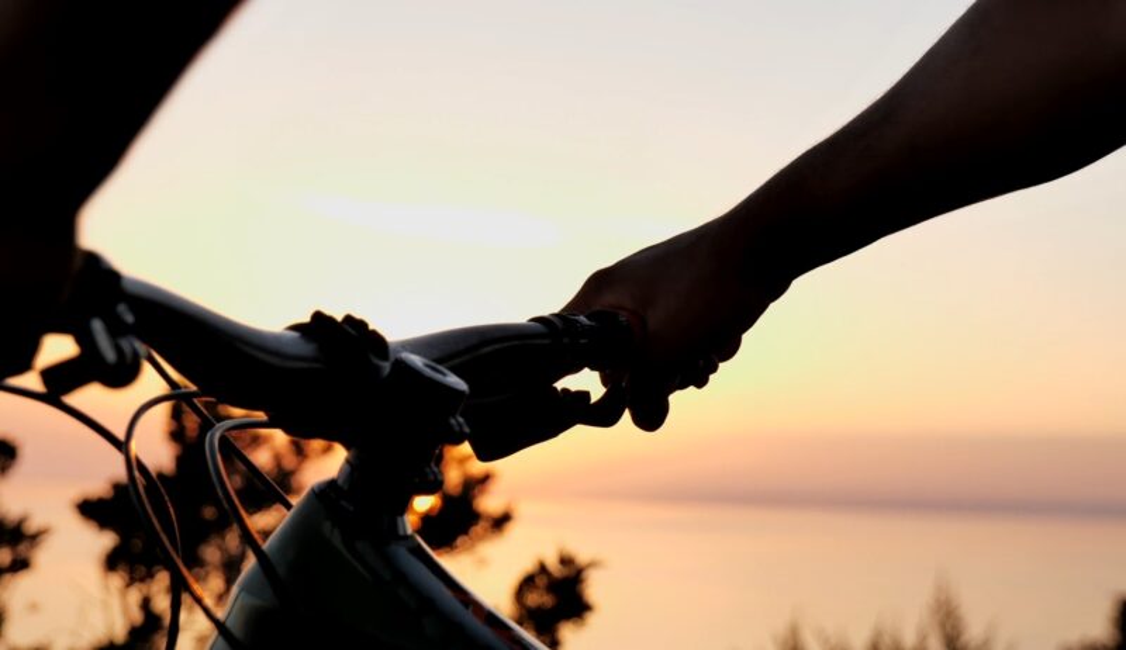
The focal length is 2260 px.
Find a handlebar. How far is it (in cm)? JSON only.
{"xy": [355, 366], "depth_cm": 120.0}
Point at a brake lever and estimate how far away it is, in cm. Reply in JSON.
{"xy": [536, 418], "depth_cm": 143.9}
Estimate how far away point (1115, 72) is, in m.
1.41
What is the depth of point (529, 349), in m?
1.39
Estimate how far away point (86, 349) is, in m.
1.06
